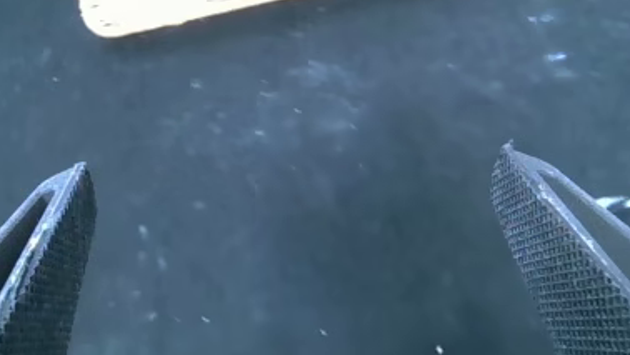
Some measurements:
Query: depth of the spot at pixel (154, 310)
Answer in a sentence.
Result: It's 32.4 centimetres away.
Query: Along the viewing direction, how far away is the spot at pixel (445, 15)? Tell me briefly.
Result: Roughly 42.7 centimetres.
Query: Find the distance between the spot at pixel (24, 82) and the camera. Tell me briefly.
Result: Somewhere near 39.1 centimetres.
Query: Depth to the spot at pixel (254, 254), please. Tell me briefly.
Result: Roughly 34.2 centimetres.
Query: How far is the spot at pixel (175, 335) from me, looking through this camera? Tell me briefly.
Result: 31.8 centimetres.
